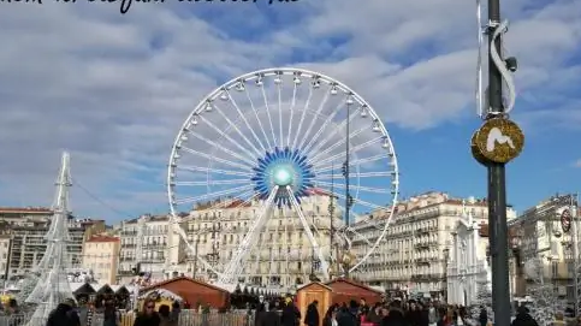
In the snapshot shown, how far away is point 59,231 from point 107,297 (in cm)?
1706

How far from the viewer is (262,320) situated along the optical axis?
56.4 ft

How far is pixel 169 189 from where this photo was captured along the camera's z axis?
4361 cm

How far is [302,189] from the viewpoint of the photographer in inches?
1756

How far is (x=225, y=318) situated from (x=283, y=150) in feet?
59.0

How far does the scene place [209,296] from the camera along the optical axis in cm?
3289

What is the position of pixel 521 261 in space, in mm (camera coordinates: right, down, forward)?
(16566, 7073, 50265)

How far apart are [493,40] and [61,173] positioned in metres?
15.5

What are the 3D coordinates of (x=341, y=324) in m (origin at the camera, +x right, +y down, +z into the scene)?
(0.89, 2.85, 12.43)

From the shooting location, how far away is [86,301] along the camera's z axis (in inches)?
1029

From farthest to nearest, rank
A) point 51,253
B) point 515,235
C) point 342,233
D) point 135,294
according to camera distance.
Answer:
point 342,233 > point 515,235 > point 135,294 > point 51,253

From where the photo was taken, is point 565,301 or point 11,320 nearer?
point 11,320

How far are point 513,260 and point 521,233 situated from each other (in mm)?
8102

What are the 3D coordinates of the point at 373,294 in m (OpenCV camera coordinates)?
(3.76, 5.95, 31.86)

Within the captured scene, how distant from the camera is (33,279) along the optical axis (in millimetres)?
51111

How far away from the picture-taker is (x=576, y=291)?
31696 mm

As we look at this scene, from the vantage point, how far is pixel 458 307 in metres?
43.9

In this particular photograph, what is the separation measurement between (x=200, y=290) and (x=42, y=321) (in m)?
11.5

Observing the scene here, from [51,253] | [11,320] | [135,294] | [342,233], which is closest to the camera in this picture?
[11,320]

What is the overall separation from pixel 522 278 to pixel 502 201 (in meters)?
42.3

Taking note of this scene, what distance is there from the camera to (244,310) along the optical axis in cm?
2972

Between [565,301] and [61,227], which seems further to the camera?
[565,301]

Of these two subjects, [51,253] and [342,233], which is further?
[342,233]
